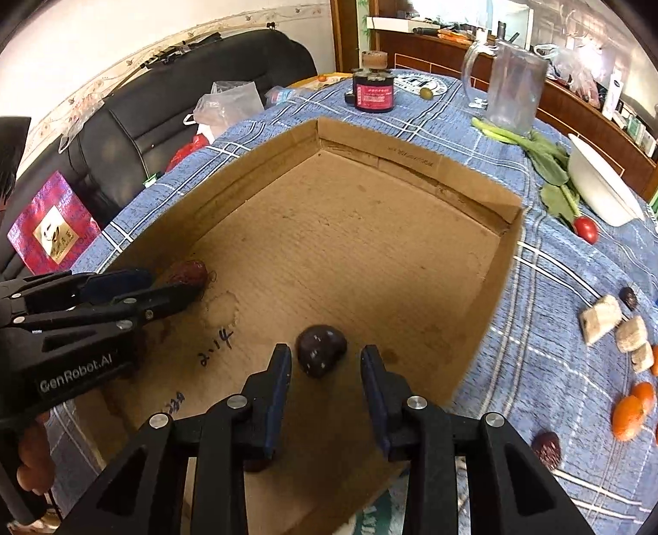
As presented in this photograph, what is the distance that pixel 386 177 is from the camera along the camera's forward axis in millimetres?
225

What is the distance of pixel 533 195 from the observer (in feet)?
0.675

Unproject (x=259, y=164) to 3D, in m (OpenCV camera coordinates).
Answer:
(-0.060, -0.091, 0.215)

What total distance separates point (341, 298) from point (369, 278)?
2.3 centimetres

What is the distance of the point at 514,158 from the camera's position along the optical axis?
9.70 inches

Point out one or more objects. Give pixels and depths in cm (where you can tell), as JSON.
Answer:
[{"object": "shallow cardboard box", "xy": [354, 227], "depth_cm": 19.1}, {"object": "white bowl", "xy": [603, 188]}, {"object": "cherry tomato", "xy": [586, 229]}, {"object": "date", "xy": [547, 449]}, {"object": "glass jug", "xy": [513, 85]}, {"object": "dark plum", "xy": [321, 349], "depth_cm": 12.1}]

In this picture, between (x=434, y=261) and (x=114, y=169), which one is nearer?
(x=434, y=261)

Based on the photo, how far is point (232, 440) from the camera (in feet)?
0.189

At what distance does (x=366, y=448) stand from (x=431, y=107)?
1.418ft

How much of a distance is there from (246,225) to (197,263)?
0.177 feet

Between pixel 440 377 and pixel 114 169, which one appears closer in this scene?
pixel 440 377

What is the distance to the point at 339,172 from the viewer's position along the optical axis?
232mm

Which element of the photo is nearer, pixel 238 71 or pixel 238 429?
pixel 238 429

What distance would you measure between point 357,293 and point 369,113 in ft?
0.907

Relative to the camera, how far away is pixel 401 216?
196mm

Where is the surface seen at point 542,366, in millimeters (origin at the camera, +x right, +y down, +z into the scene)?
(140, 62, 121)

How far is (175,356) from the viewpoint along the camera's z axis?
0.140 metres

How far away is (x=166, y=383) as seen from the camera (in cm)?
12.9
